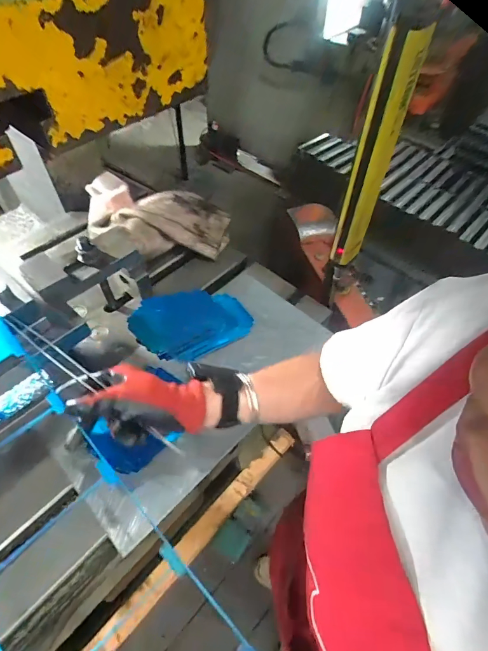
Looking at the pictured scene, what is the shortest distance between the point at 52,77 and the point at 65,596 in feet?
1.990

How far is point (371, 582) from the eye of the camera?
23.7 centimetres

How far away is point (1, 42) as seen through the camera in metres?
0.199

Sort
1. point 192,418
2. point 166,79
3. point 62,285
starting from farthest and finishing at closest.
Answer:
point 62,285 > point 192,418 > point 166,79

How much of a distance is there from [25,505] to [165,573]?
0.751m

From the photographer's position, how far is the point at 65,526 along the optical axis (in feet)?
1.720

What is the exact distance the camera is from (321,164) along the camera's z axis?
48.45 inches

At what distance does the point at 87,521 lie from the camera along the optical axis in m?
0.536

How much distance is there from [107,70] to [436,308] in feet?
0.939

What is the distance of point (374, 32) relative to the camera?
1.273 meters

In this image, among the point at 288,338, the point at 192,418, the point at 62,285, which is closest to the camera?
the point at 192,418

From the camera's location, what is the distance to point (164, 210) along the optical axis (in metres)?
0.785

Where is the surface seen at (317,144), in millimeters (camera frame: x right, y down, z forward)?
(252, -621, 1263)

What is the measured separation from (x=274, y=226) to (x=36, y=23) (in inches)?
59.73

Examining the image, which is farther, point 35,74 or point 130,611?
point 130,611

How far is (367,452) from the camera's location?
275mm

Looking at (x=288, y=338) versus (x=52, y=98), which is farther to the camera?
(x=288, y=338)

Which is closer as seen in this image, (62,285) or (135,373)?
(135,373)

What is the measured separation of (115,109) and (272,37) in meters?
1.703

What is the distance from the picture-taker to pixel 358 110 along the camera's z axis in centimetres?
166.4

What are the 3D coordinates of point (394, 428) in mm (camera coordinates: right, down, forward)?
(107, 73, 261)

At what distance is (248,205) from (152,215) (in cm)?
84.5

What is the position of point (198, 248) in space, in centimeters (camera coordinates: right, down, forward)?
(-10.0, -16.8, 80.8)
